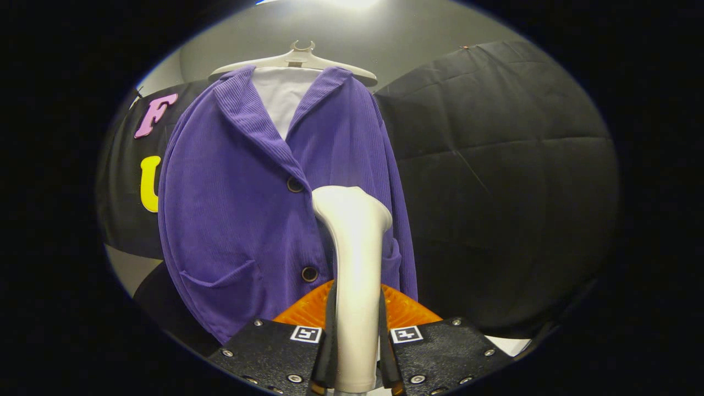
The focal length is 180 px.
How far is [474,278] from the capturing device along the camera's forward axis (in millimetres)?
466

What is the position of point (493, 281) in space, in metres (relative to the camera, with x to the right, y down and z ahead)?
(0.444, 0.286, 0.407)

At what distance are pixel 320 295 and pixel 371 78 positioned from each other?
1.502 ft

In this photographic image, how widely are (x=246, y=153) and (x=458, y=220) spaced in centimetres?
60.5

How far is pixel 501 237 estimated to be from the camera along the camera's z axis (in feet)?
1.328

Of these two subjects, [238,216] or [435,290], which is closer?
[238,216]

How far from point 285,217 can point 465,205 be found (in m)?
0.541

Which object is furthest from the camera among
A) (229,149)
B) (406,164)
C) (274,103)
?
(406,164)

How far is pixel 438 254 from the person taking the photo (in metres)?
0.602

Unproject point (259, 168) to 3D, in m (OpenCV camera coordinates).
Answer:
(-0.110, -0.047, 0.179)

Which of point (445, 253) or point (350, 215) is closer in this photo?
point (350, 215)

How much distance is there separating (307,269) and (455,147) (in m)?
0.610

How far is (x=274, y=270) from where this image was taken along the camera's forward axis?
6.85 inches

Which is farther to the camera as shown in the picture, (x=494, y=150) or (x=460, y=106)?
(x=460, y=106)

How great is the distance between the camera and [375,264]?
127 millimetres

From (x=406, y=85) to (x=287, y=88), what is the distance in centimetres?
80.4

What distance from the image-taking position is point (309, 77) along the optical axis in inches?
9.00

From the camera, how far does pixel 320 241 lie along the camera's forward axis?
0.198 m

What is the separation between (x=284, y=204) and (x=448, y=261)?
60.2 centimetres

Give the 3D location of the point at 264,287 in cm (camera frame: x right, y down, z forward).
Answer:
(-10.7, 10.8, 16.7)

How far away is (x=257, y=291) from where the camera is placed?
16.3 centimetres

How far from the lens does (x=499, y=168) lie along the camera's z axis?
1.308 ft

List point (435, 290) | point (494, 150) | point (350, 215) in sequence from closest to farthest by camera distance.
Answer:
point (350, 215) → point (494, 150) → point (435, 290)
